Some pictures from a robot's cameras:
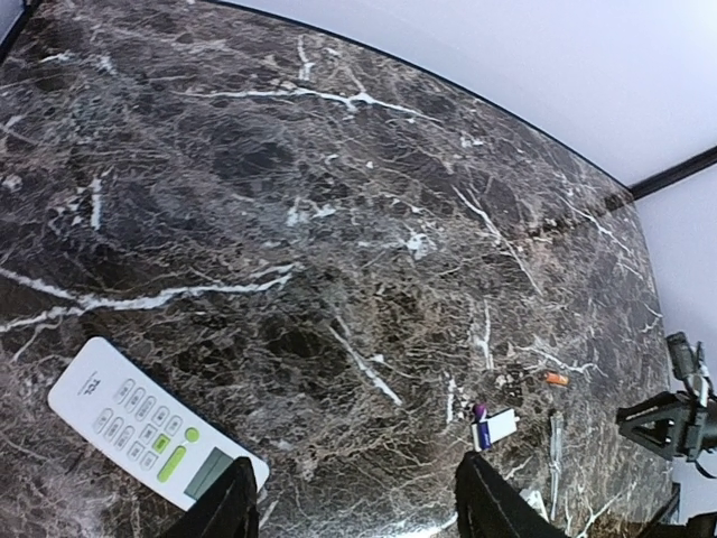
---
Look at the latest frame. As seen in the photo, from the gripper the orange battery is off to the right.
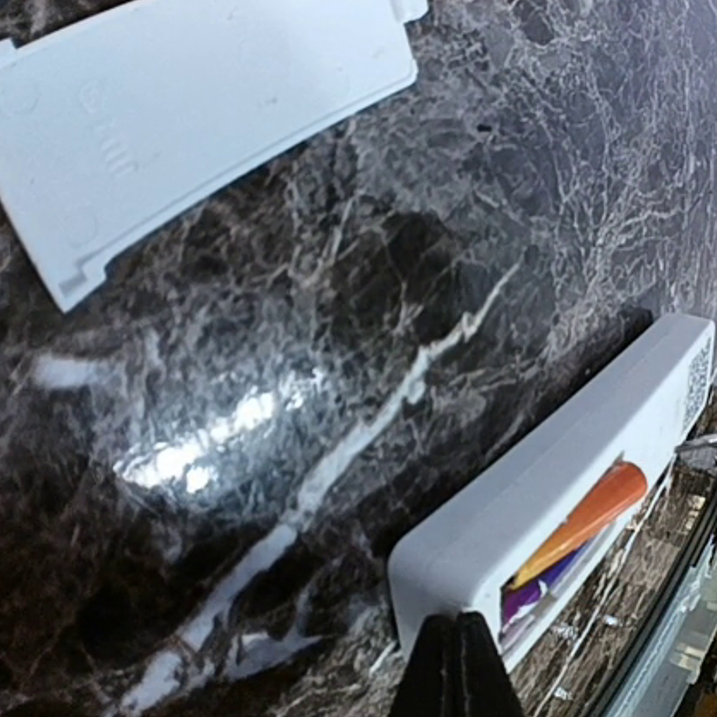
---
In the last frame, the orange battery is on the right.
